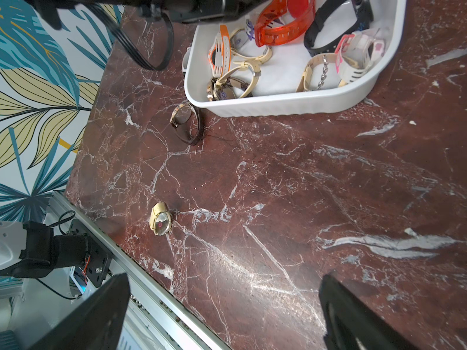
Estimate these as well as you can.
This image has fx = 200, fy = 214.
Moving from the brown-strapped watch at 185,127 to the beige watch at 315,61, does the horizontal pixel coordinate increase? yes
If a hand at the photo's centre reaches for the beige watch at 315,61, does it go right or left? right
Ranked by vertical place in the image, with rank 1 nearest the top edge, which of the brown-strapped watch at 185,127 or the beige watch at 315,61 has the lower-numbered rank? the beige watch
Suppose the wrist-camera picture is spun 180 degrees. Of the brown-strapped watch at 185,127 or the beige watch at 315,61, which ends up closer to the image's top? the brown-strapped watch
